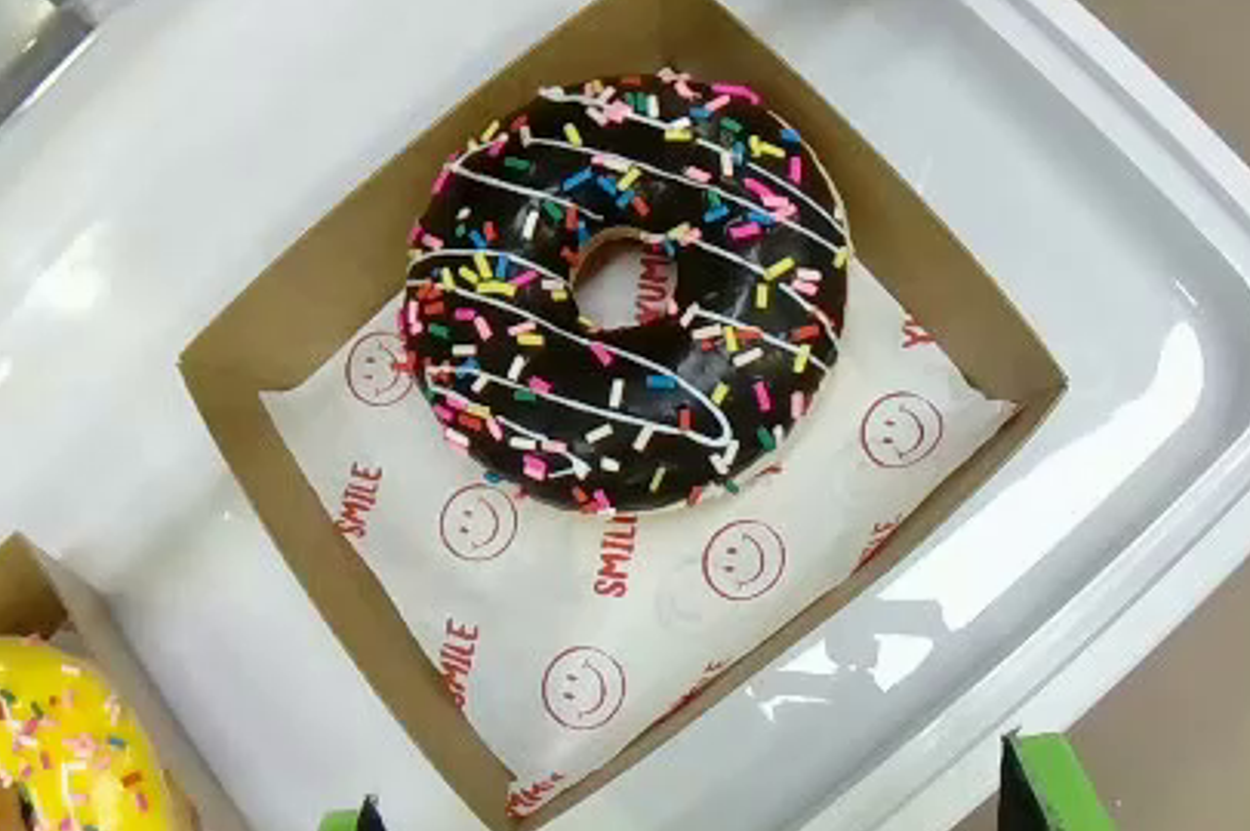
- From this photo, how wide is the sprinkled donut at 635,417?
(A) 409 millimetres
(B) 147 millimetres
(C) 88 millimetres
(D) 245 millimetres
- (C)
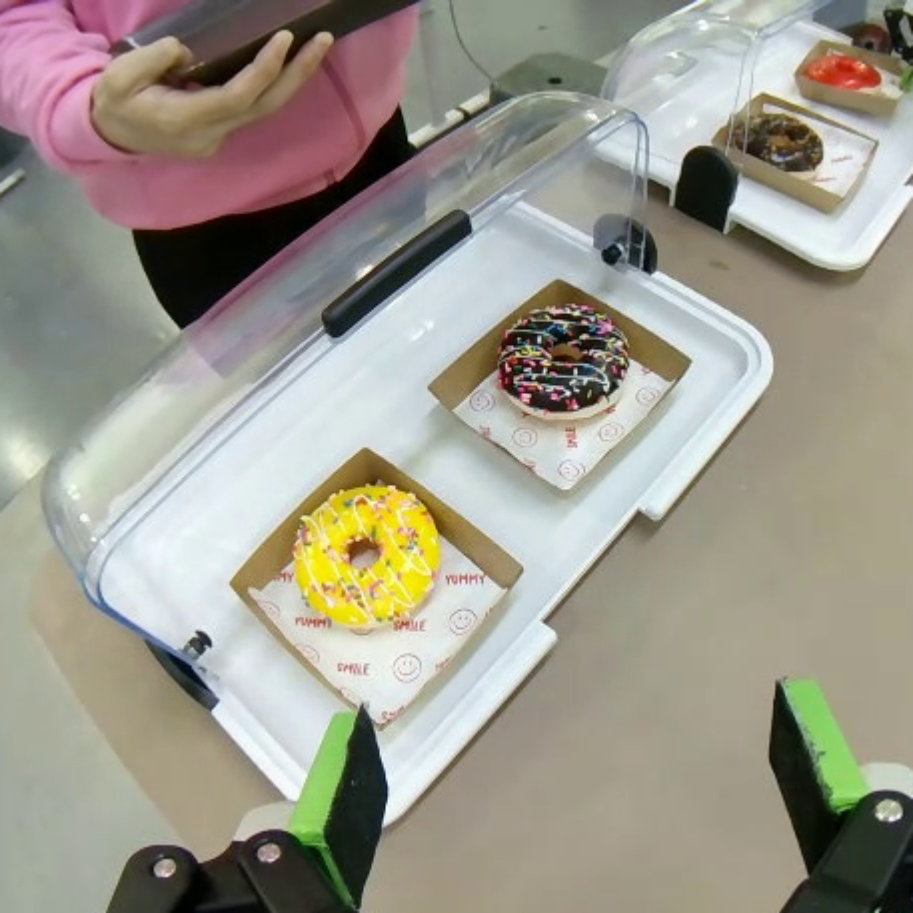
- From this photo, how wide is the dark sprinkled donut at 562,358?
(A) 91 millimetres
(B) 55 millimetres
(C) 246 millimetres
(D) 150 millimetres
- (A)
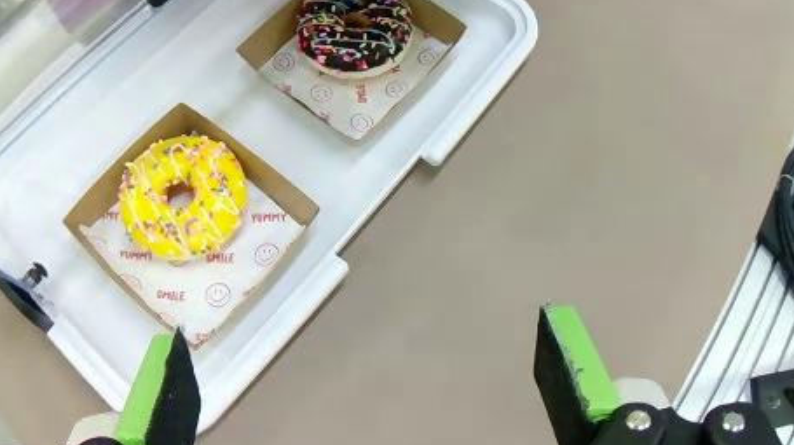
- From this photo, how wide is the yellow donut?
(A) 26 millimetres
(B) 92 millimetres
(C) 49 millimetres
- (B)
